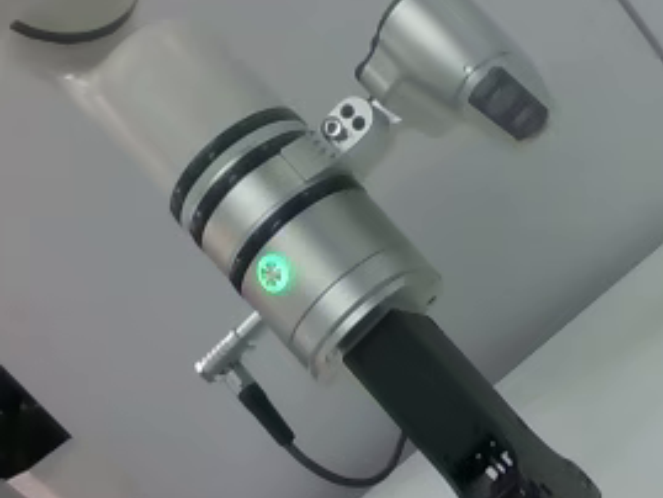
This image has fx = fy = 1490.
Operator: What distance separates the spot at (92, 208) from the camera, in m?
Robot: roughly 0.826m
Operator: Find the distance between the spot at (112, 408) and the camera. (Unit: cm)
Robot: roughly 85.6cm
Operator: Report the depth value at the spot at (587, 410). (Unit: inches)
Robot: roughly 28.9in
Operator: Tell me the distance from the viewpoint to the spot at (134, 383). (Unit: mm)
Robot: roughly 854mm
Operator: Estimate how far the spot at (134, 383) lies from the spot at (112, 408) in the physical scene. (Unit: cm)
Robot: roughly 1.9cm
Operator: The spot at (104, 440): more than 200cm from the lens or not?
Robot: no
